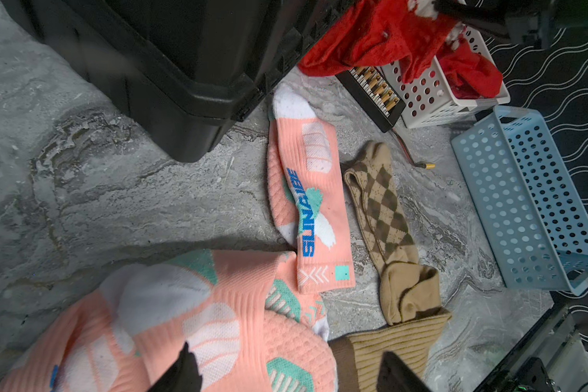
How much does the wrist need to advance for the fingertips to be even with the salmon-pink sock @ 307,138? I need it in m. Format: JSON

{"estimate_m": 0.243}

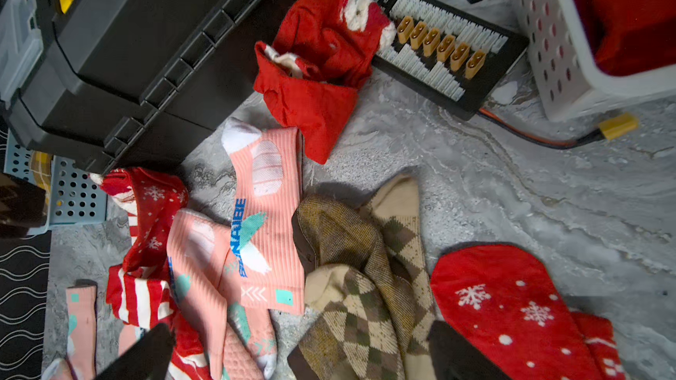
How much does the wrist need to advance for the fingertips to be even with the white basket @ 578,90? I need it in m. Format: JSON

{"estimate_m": 0.100}

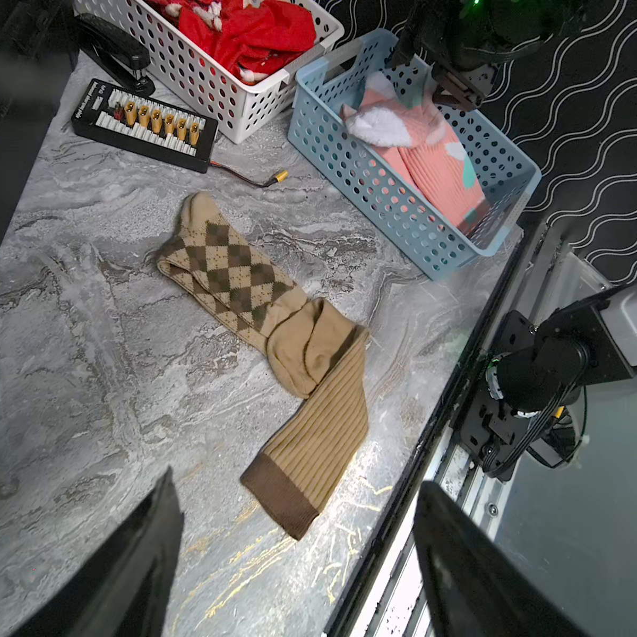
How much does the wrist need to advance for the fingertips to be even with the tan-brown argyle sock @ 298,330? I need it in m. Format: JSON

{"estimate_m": 0.247}

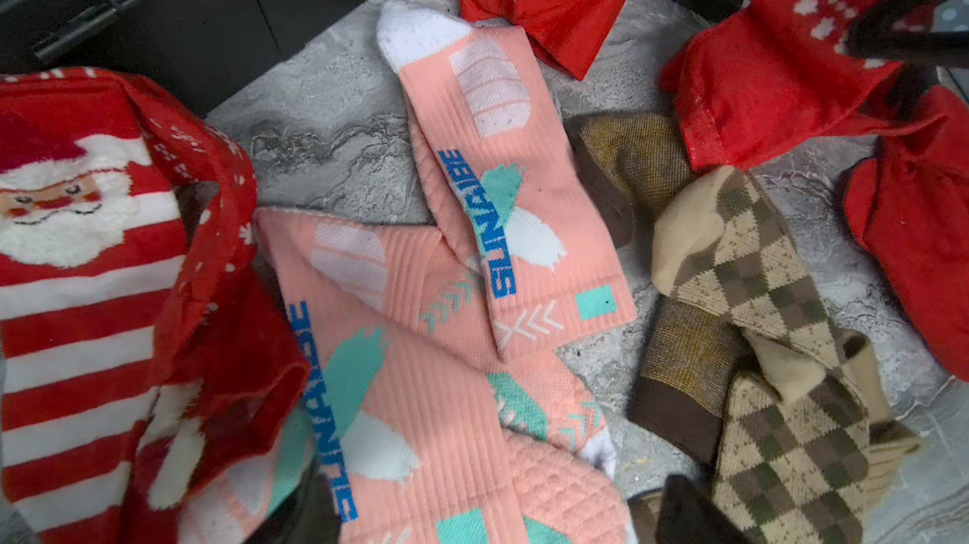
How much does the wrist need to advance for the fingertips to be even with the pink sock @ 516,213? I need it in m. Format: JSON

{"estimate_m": 0.159}

